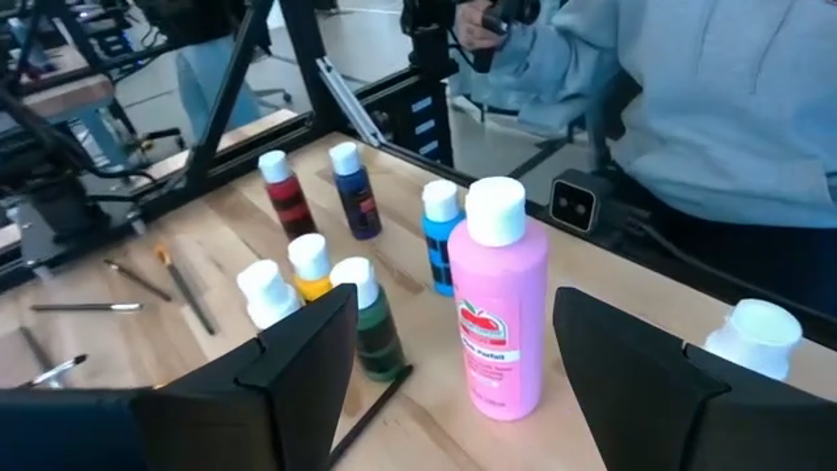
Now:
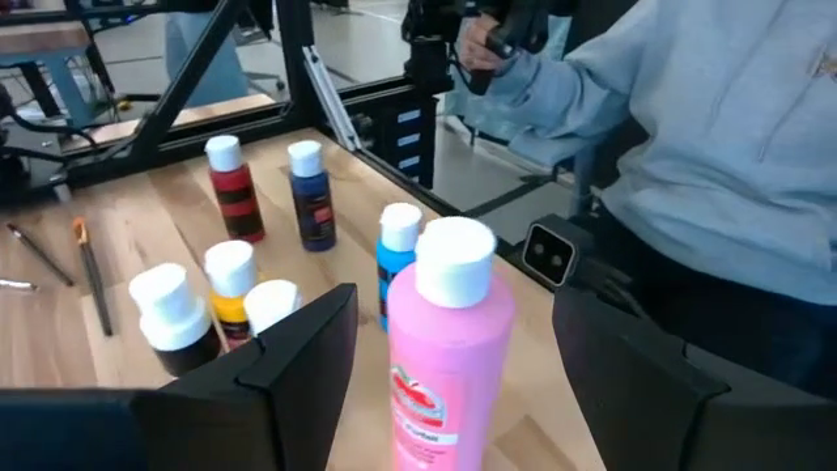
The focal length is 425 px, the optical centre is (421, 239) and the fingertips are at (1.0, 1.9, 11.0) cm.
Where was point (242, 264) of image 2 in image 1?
[319, 251]
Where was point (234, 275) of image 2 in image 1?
[314, 261]
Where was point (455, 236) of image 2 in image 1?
[493, 189]
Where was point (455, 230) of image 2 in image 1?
[492, 185]
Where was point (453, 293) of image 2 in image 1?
[498, 234]
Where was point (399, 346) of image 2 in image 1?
[463, 282]
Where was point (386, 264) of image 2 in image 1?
[433, 235]
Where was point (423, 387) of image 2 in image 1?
[487, 313]
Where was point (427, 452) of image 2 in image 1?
[496, 370]
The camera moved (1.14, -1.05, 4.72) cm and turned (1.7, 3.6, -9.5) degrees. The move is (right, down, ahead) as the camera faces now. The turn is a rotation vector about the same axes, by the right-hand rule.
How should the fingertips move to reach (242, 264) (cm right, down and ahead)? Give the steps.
Match in image 1: (319, 251)
Lens distortion: small
Corrected for the turn = (319, 251) rotated by (-1.7, -3.6, 9.5) degrees = (289, 244)
Parallax in x = 289 - 242 = 47 px
Pixels from centre = 289 - 421 = -132 px
Depth = (focal length × move right - pixels from centre × move ahead) / parallax = (425 × 1.14 - (-132) × 4.72) / 47 = (484.5 - (-623.04)) / 47 = 1107.54 / 47 = 23.6 cm
Right of the camera = (x - centre x) × depth / focal length = (242 - 421) × 23.6 / 425 = -9.9 cm
Down from the camera = (y - centre y) × depth / focal length = (264 - 239) × 23.6 / 425 = 1.4 cm
Offset = (right, down, depth) - fingertips = (-9.9, 1.4, 23.6) - (1.0, 1.9, 11.0) = (-10.9, -0.5, 12.6) cm
Would the fingertips close on that exact spot? no
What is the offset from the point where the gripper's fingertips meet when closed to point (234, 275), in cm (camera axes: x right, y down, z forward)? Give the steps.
Match in image 1: (314, 261)
Lens distortion: small
Corrected for the turn = (314, 261) rotated by (-1.7, -3.6, 9.5) degrees = (282, 254)
Parallax in x = 282 - 234 = 48 px
Pixels from centre = 282 - 421 = -139 px
Depth = (focal length × move right - pixels from centre × move ahead) / parallax = (425 × 1.14 - (-139) × 4.72) / 48 = (484.5 - (-656.08)) / 48 = 1140.58 / 48 = 23.8 cm
Right of the camera = (x - centre x) × depth / focal length = (234 - 421) × 23.8 / 425 = -10.5 cm
Down from the camera = (y - centre y) × depth / focal length = (275 - 239) × 23.8 / 425 = 2.0 cm
Offset = (right, down, depth) - fingertips = (-10.5, 2.0, 23.8) - (1.0, 1.9, 11.0) = (-11.5, 0.1, 12.8) cm
Would the fingertips close on that exact spot? no
